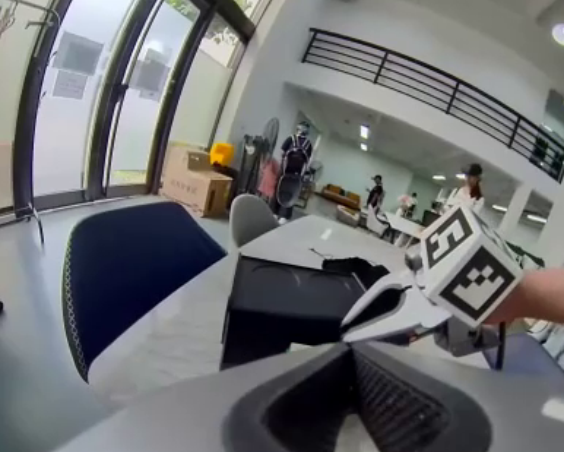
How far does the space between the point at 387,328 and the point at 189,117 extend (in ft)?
11.249

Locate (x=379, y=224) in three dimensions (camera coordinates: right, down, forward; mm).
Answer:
(1045, -23, 2227)

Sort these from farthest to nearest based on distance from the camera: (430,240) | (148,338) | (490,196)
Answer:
(490,196), (148,338), (430,240)

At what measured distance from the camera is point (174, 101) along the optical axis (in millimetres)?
2479

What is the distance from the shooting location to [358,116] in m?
4.153

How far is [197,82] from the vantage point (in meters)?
2.719

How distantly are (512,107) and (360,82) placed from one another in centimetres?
287.8

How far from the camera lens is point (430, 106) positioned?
9.729 feet

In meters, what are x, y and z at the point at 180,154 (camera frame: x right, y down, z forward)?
(-1.250, -0.856, 2.641)

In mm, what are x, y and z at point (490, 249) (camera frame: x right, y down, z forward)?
(147, 16, 112)

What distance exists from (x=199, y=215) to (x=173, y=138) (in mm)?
1133

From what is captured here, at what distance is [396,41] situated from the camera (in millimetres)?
2996

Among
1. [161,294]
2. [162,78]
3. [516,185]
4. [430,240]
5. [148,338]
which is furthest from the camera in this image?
[516,185]

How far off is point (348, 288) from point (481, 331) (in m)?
0.251

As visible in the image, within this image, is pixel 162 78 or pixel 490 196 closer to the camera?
pixel 162 78

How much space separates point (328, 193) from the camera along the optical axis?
5.740 metres

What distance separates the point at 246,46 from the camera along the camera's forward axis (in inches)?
117.89

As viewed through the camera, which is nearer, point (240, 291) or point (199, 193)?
point (240, 291)

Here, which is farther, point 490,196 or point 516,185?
point 490,196

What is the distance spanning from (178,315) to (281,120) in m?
4.592

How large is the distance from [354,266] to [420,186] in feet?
17.858

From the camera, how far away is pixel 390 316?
0.193 metres

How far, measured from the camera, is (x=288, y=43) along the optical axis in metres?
3.306
